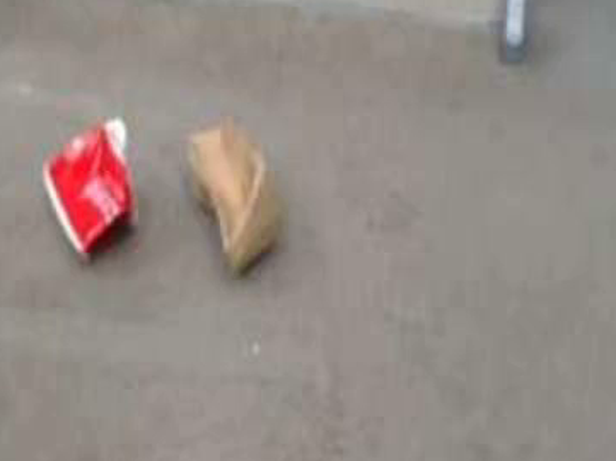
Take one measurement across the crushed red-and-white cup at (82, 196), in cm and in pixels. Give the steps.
Physical span ≈ 9.1 cm
Opposite edges: (53, 209), (129, 176)
Span in pixels = √((129 − 53)² + (209 − 176)²) = 83 px
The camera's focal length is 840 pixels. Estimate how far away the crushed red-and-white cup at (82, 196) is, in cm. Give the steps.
Depth = focal length × physical span ÷ span in pixels = 840 × 9.1 ÷ 83 = 92.1 cm
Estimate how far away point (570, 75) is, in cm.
133.0
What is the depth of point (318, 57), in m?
1.316
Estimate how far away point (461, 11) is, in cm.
146.7
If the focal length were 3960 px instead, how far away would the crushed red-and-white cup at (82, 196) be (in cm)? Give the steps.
Depth = focal length × physical span ÷ span in pixels = 3960 × 9.1 ÷ 83 = 434.2 cm
